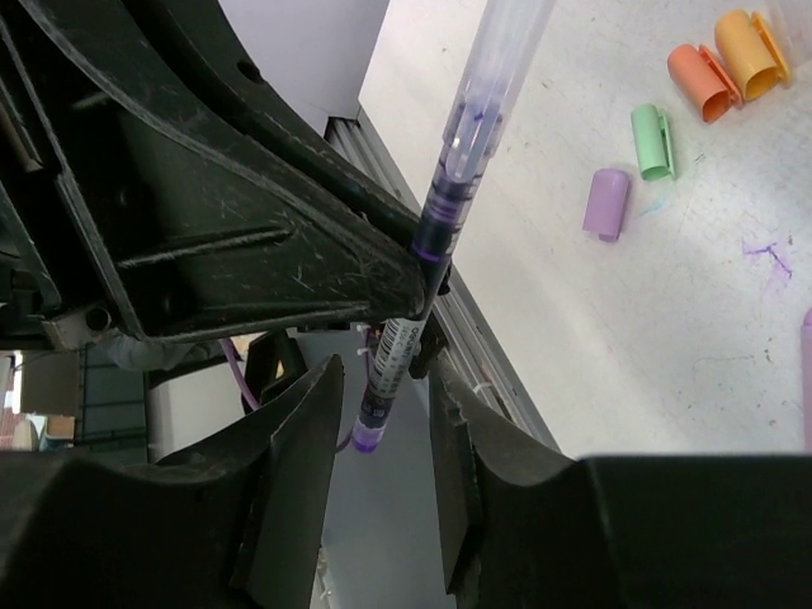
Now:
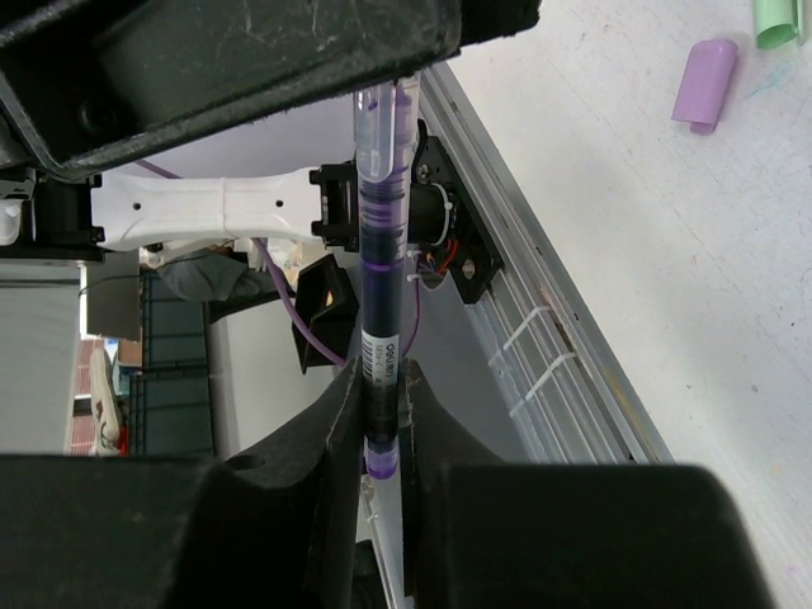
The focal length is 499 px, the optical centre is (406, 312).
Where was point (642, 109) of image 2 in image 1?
[560, 216]
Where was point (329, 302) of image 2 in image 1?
[279, 373]
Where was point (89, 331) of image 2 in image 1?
[22, 408]
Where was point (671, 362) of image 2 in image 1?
[597, 437]
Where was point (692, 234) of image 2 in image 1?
[606, 325]
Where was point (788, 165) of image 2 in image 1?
[674, 273]
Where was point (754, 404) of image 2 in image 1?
hidden
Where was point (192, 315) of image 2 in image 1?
[132, 384]
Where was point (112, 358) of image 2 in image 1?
[39, 430]
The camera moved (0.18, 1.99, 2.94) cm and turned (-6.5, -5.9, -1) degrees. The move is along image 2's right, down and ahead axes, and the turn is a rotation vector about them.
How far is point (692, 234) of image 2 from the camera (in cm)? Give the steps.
Match in image 1: (606, 325)
Lens distortion: small
Without the rotation = (606, 325) rotated by (6.5, 5.9, 1) degrees = (669, 272)
Parallax in y = 272 - 234 = 38 px
Pixels from centre = 272 - 312 = -40 px
Depth = (focal length * move down - pixels from centre * move ahead) / parallax = (499 * 1.99 - (-40) * 2.94) / 38 = (993.01 - (-117.6)) / 38 = 1110.61 / 38 = 29.2 cm
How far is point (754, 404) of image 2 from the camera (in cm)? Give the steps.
Match in image 1: hidden, so can't triangulate
Depth ~ 25.6 cm
